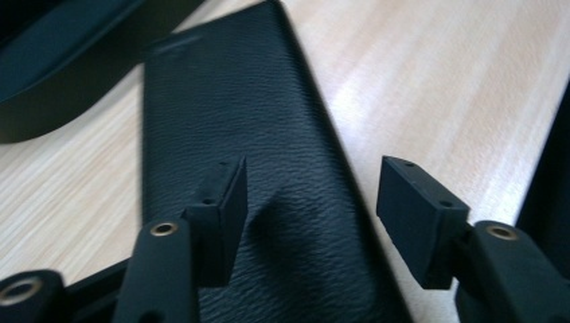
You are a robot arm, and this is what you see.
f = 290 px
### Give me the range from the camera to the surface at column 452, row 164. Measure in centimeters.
about 12.6cm

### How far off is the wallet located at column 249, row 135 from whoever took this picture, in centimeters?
about 12.5cm

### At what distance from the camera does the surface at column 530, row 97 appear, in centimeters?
about 13.3cm

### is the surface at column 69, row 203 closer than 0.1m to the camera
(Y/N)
N

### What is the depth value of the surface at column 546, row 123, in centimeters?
about 12.6cm

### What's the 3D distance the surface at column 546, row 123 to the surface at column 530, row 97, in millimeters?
about 15mm

